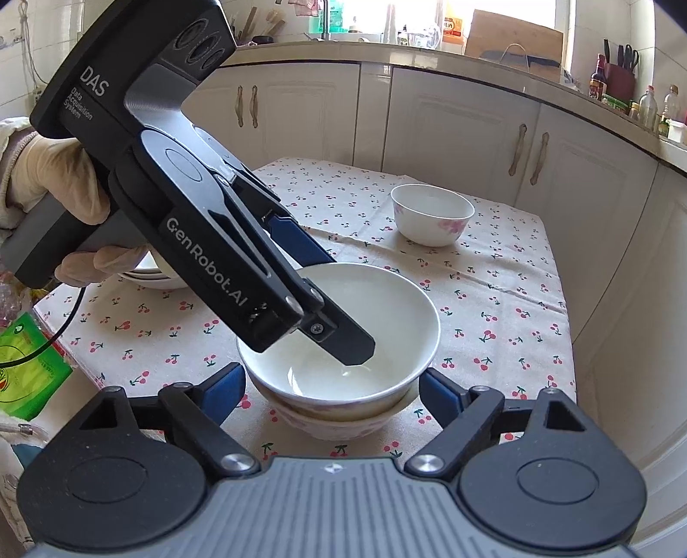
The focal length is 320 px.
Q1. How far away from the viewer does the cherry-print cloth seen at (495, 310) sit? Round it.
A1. 30 centimetres

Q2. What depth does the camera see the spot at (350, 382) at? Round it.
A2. 17 centimetres

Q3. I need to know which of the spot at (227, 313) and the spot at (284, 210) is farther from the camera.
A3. the spot at (284, 210)

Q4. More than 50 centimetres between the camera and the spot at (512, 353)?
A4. no

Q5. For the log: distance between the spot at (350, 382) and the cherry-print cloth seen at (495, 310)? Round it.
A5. 20 centimetres

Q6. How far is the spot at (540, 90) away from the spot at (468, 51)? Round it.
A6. 52 centimetres

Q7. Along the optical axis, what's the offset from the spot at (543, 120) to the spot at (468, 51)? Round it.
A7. 28 centimetres

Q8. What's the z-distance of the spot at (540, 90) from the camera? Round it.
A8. 54 centimetres

